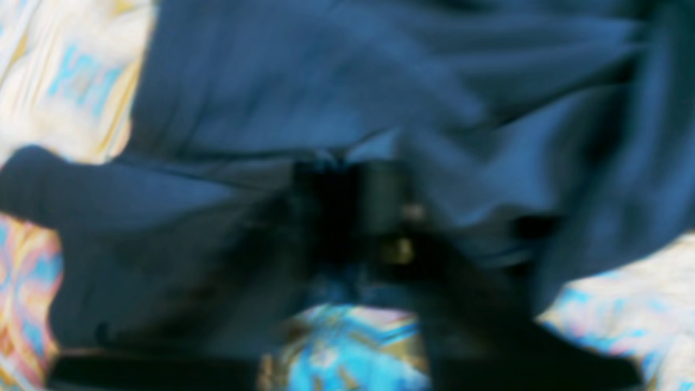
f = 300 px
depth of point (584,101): 11.5 centimeters
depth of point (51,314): 11.6 centimeters
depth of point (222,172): 11.5 centimeters
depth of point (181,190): 11.7 centimeters
